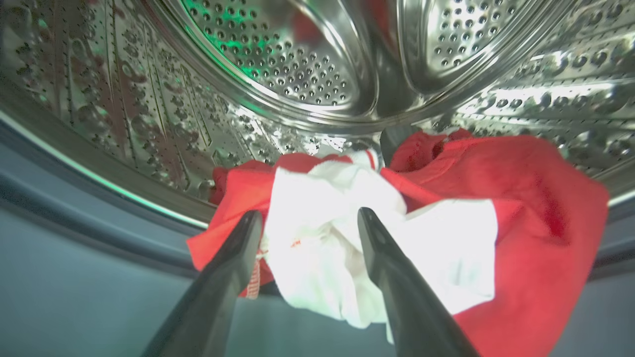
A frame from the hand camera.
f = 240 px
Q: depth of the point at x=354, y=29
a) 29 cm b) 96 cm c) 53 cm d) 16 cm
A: a
